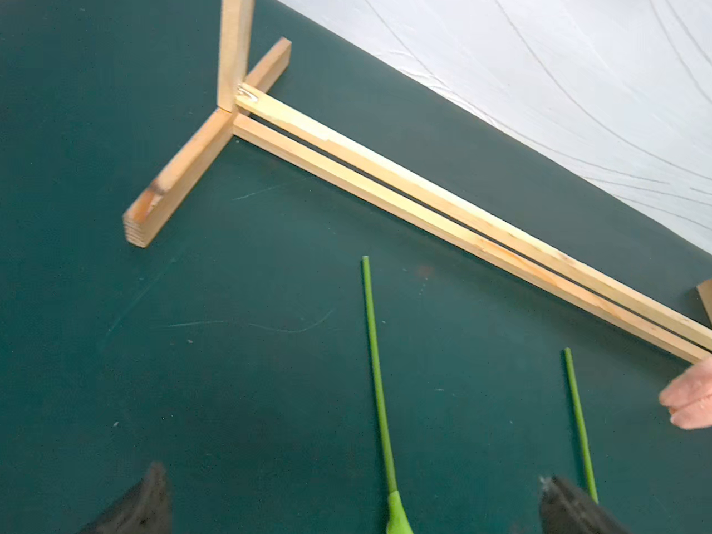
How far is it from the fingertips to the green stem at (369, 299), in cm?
around 19.0 cm
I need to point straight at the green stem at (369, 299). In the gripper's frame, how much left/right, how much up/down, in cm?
right by 0.9 cm and down by 4.7 cm
